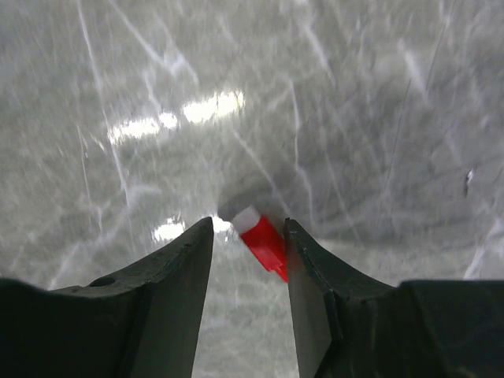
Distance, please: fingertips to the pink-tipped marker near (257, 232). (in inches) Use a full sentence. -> The pink-tipped marker near (257, 232) sits 0.3 in from the gripper's fingertips.
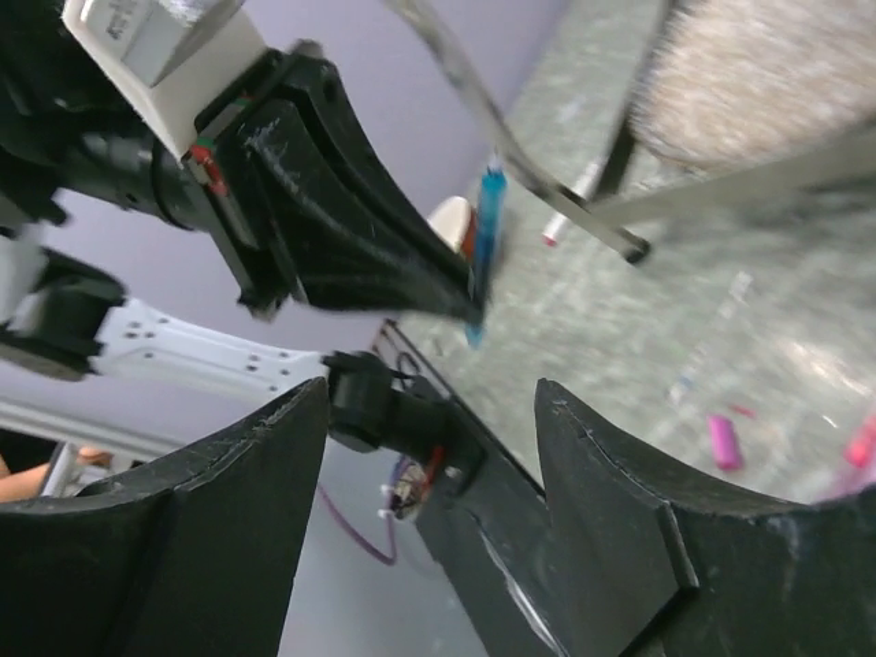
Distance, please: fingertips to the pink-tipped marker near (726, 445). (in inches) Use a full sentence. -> The pink-tipped marker near (726, 445) sits 9.5 in from the gripper's fingertips.
